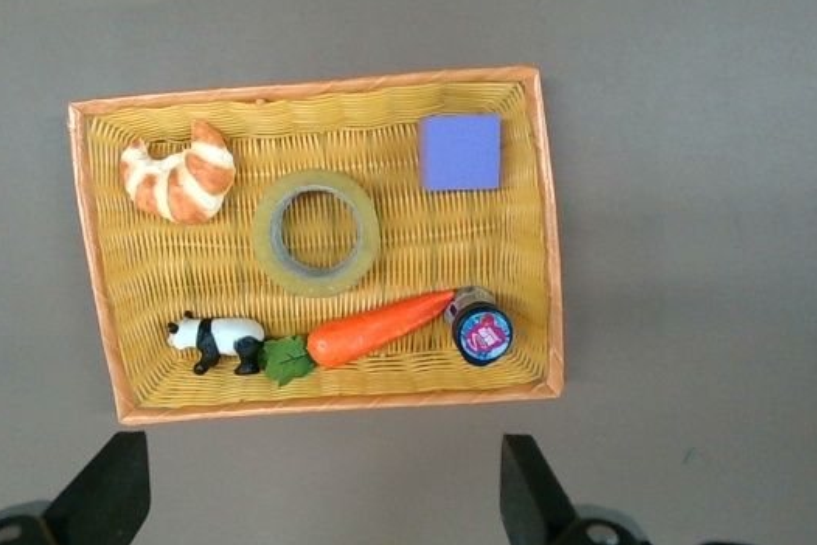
Query: How would the gripper need to translate, in its own coordinates, for its tips to touch the basket @ (156, 267)? Round it. Reply in plain English.
Result: You'd move 19 centimetres left, 0 centimetres up and 41 centimetres forward.
Query: Determine the axial distance between the fingertips and the tape @ (300, 278). Round it. Reply in plain English.
Result: 36 centimetres ahead.
Query: does the gripper's pointing line pass within 2 centimetres of the tape @ (300, 278)
Answer yes or no.
Result: No.
